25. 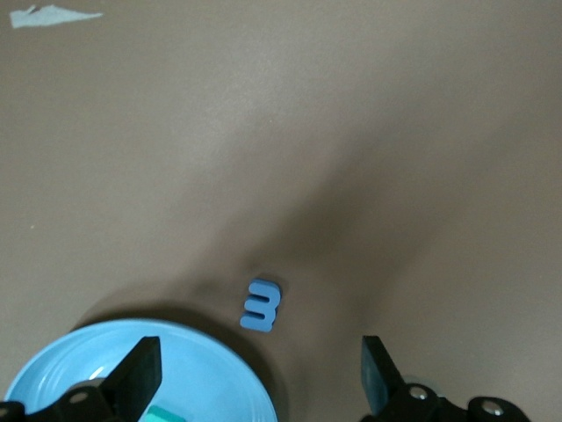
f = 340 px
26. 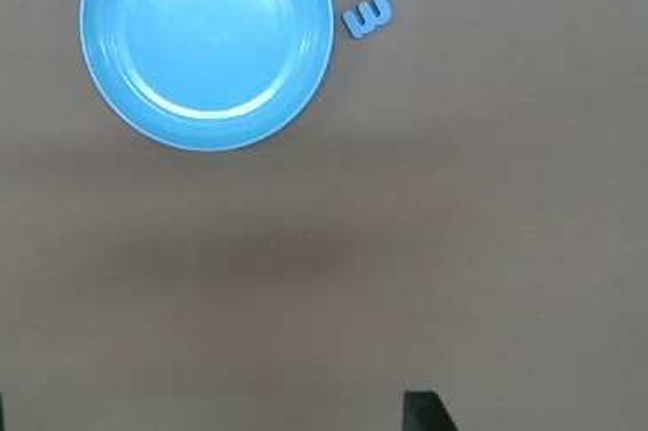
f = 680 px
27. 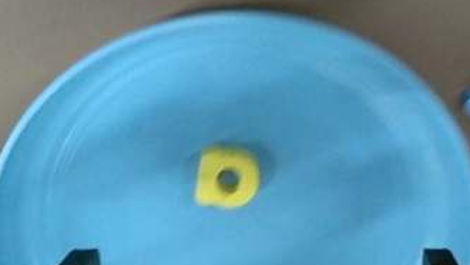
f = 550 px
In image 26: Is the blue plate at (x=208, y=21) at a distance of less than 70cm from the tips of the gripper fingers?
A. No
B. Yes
B
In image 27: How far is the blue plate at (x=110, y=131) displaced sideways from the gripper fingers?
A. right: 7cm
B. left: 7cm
B
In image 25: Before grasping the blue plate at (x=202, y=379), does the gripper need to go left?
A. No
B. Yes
B
